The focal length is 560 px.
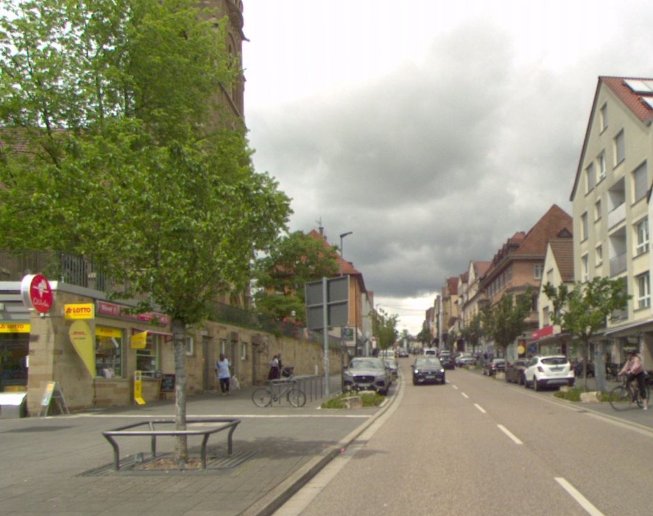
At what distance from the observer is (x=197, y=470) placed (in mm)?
8535

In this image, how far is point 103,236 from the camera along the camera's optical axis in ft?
28.8

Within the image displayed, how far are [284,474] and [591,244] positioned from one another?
31167 millimetres

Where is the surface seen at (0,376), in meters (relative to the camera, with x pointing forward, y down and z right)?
(17.35, 3.43, -8.67)

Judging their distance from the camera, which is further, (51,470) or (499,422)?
(499,422)

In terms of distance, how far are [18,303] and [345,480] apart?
507 inches

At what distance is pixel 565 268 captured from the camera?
39895 mm

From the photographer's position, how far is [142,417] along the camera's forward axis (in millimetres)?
16630

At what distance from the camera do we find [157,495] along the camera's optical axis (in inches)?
273

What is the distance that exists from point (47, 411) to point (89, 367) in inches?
72.0

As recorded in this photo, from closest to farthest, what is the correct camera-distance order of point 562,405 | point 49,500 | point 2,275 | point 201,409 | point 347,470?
point 49,500 < point 347,470 < point 562,405 < point 201,409 < point 2,275

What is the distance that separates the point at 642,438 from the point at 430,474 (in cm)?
536

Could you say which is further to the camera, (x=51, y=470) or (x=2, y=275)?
(x=2, y=275)

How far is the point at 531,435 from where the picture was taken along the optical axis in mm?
10781

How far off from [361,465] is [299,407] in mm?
9618

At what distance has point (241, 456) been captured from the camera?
30.9 feet

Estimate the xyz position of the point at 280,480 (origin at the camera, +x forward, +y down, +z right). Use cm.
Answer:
(730, 294, -58)

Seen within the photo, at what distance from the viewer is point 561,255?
41103 millimetres

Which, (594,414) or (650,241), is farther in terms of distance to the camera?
(650,241)

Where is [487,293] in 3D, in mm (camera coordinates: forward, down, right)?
(68462, 4141, 20595)

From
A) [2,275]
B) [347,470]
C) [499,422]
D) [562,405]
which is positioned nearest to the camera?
[347,470]

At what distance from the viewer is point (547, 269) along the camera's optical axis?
144ft

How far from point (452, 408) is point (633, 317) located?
15.0 metres
